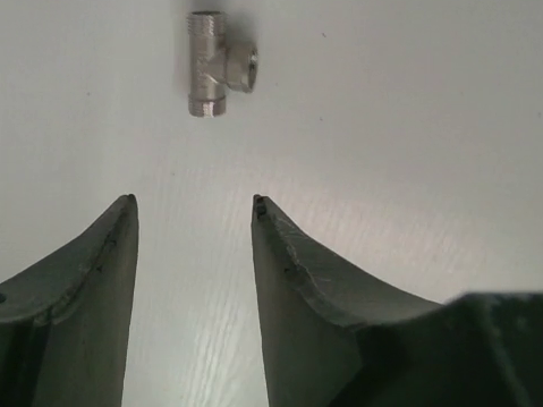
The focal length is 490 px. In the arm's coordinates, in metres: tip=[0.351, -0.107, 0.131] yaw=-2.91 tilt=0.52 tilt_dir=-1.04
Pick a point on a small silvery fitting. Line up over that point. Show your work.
Small silvery fitting: at (222, 64)
Where the gripper would land: (235, 96)
Gap right in the image: about -0.004 m
Gap up in the image: about 0.022 m
Image right, in the arm's axes = (cos(yaw), sin(yaw)) = (cos(-2.91), sin(-2.91)) = (-0.973, -0.230)
Image up, in the arm's axes = (-sin(yaw), cos(yaw)) = (0.230, -0.973)
Move = gap right * image right + gap up * image up = -0.004 * (-0.973, -0.230) + 0.022 * (0.230, -0.973) = (0.009, -0.020) m
Goal = tip + move = (0.351, -0.107) + (0.009, -0.020) = (0.360, -0.127) m
Length of the move = sqrt(0.009^2 + (-0.020)^2) = 0.022 m
Lined up to begin with (within 0.02 m)? 0.022 >= 0.02, so no
